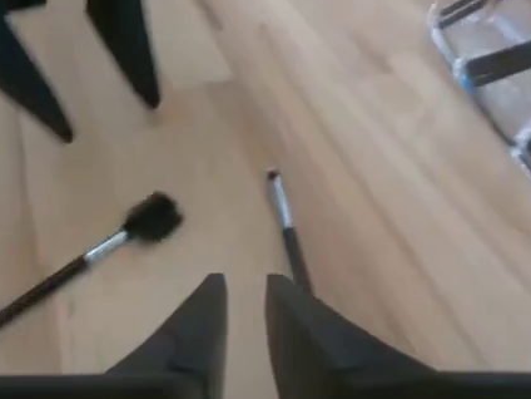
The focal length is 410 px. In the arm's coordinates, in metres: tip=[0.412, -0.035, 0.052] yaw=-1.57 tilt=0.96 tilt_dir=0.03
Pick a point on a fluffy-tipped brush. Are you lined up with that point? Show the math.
Fluffy-tipped brush: at (140, 225)
Going straight down, the gripper lands at: (241, 360)
Error right in the image ~ -0.046 m
Error up in the image ~ 0.062 m
Image right, in the arm's axes = (cos(yaw), sin(yaw)) = (cos(-1.57), sin(-1.57)) = (0.001, -1.000)
Image up, in the arm's axes = (-sin(yaw), cos(yaw)) = (1.000, 0.001)
Move = error right * image right + error up * image up = -0.046 * (0.001, -1.000) + 0.062 * (1.000, 0.001) = (0.062, 0.046) m
Goal = tip + move = (0.412, -0.035) + (0.062, 0.046) = (0.474, 0.011) m
Length of the move = sqrt(0.062**2 + 0.046**2) = 0.077 m
Lined up (within 0.02 m)? 0.077 >= 0.02, so no
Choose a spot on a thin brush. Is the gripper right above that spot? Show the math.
Thin brush: at (284, 228)
Going straight down, the gripper lands at: (241, 360)
Error right in the image ~ 0.023 m
Error up in the image ~ 0.061 m
Image right, in the arm's axes = (cos(yaw), sin(yaw)) = (cos(-1.57), sin(-1.57)) = (0.001, -1.000)
Image up, in the arm's axes = (-sin(yaw), cos(yaw)) = (1.000, 0.001)
Move = error right * image right + error up * image up = 0.023 * (0.001, -1.000) + 0.061 * (1.000, 0.001) = (0.061, -0.023) m
Goal = tip + move = (0.412, -0.035) + (0.061, -0.023) = (0.473, -0.058) m
Length of the move = sqrt(0.061**2 + (-0.023)**2) = 0.065 m
Lined up (within 0.02 m)? 0.065 >= 0.02, so no
